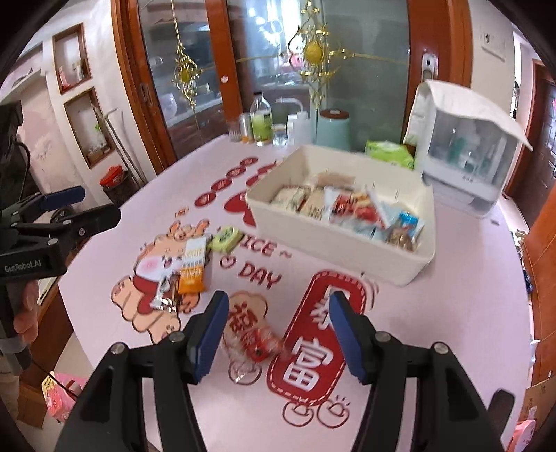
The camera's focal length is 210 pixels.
Prompt: Would it be false to say the small green packet @ (226,238) is to the left of the green tissue pack from the camera's view?
Response: no

Prompt: Suppose the teal canister is rotated so it points at the small green packet @ (226,238). Does it then point right or left in the camera's view?
Response: left

Prompt: If y grows downward from the top of the photo, does the small green packet @ (226,238) have a smaller y than the green tissue pack?
Response: no

Prompt: Suppose the picture is shown in a mirror. Does the green tissue pack then appear on the left?
Response: yes

